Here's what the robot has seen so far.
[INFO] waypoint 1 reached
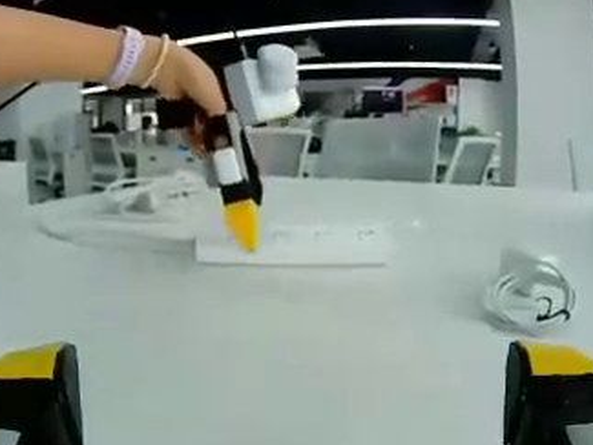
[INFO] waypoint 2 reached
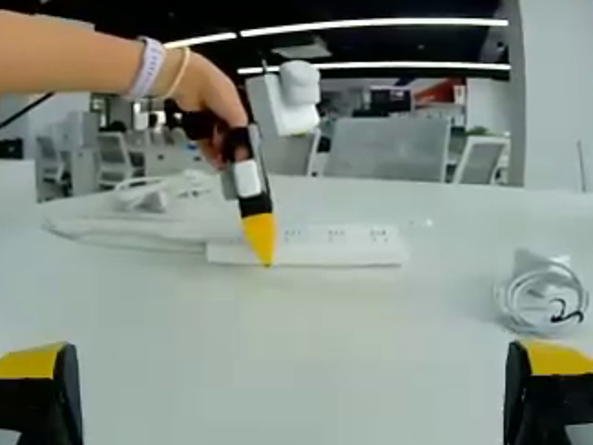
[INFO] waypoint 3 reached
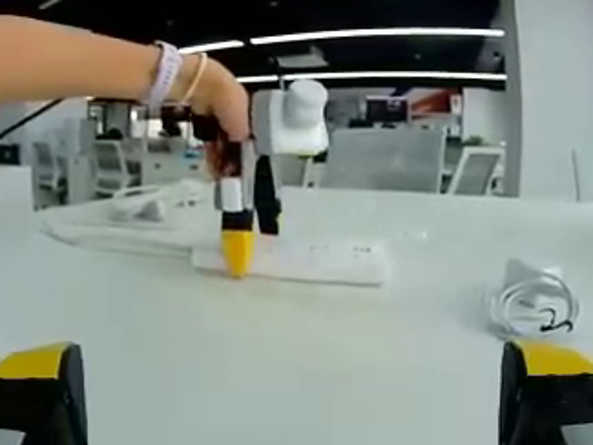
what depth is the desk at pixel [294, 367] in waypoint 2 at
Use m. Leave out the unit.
0.214
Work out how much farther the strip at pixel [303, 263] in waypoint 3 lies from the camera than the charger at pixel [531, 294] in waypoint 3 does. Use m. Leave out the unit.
0.092
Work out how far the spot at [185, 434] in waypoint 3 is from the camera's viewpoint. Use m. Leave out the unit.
0.159
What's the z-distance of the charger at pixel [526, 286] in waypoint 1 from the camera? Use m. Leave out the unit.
0.273
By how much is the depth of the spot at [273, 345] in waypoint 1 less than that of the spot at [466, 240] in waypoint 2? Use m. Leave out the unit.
0.231
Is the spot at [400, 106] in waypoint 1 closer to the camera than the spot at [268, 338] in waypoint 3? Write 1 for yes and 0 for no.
0
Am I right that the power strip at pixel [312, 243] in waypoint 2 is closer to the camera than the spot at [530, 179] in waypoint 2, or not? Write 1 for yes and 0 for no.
1
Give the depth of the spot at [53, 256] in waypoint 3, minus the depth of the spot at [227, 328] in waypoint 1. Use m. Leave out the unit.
0.147
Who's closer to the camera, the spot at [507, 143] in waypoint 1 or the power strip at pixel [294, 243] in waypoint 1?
power strip at pixel [294, 243] in waypoint 1
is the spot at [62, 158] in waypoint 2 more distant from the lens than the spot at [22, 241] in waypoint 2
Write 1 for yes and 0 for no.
1
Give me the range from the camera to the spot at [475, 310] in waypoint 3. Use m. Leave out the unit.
0.295
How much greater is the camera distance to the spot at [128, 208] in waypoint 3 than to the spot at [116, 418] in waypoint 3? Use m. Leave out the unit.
0.477
